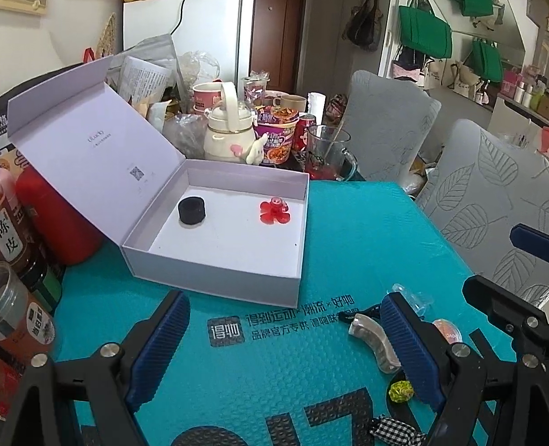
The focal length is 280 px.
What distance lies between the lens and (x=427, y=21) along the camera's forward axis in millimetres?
1263

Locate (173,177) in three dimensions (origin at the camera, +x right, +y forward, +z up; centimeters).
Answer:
(-16.4, 41.8, 7.2)

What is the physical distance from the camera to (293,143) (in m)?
0.661

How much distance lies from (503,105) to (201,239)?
1763 millimetres

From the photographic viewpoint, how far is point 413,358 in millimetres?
76

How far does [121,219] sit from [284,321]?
238 millimetres

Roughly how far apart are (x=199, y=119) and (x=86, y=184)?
0.228 m

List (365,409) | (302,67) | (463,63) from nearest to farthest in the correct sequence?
(365,409)
(463,63)
(302,67)

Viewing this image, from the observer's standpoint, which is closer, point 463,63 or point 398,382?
point 398,382

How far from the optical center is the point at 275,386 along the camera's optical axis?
24.2 cm

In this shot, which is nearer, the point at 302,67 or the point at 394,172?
the point at 394,172

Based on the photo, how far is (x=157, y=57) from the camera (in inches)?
20.27

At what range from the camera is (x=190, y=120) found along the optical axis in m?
0.430

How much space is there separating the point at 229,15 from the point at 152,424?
3.751 feet

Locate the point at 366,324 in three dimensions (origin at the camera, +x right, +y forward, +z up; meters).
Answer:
(0.097, 0.266, -0.108)

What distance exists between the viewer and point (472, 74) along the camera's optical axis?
1.620 metres

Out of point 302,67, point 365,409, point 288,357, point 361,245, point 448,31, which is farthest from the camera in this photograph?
point 302,67

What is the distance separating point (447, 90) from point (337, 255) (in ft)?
7.465

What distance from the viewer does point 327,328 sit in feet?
0.982

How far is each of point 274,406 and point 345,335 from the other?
117 mm

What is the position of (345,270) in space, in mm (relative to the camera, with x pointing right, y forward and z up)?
(98, 372, -67)

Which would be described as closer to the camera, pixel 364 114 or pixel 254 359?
pixel 254 359

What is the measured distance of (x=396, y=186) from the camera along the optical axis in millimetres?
527
